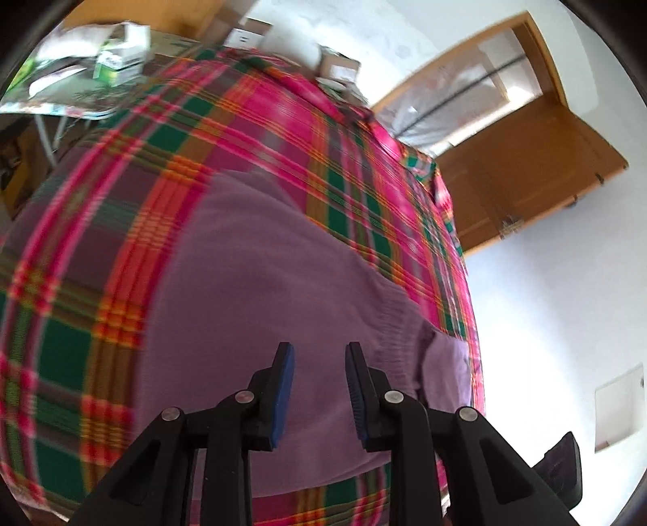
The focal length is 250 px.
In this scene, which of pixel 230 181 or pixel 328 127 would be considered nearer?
pixel 230 181

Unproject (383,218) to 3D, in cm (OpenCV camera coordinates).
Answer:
(10.1, -10.5, 37.9)

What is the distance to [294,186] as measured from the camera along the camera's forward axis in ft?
0.873

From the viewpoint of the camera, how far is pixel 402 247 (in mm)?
383

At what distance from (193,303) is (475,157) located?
204.2cm

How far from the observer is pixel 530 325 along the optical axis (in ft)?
3.524

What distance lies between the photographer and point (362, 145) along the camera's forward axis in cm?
46.3

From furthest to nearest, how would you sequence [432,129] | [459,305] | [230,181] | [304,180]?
[432,129] → [459,305] → [304,180] → [230,181]

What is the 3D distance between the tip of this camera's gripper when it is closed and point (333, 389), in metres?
0.053

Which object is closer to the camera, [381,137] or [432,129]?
[381,137]

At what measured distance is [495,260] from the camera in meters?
1.374

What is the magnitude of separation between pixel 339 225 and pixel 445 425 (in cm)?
25.6

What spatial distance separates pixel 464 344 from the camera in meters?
0.360

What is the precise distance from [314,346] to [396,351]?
0.324ft

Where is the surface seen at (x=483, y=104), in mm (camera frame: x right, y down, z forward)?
(1297, -1435, 1265)

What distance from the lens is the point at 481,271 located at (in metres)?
1.449

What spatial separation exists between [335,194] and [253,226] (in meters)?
0.177

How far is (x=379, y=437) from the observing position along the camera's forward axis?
0.066 m

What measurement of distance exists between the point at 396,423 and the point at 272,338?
0.100 m

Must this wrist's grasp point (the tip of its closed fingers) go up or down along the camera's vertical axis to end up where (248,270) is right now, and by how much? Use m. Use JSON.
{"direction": "up", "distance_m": 0.044}

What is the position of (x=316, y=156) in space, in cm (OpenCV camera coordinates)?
(-0.7, -18.3, 32.2)

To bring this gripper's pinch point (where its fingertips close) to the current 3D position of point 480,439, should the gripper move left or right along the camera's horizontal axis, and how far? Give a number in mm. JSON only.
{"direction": "right", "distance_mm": 50}

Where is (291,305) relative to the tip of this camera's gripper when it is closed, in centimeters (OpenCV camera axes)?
(-2.0, -2.0, 3.8)

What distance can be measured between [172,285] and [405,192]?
526mm

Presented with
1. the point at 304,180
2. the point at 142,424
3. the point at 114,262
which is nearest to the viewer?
the point at 142,424

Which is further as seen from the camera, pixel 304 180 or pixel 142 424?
pixel 304 180

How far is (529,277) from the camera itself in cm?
114.7
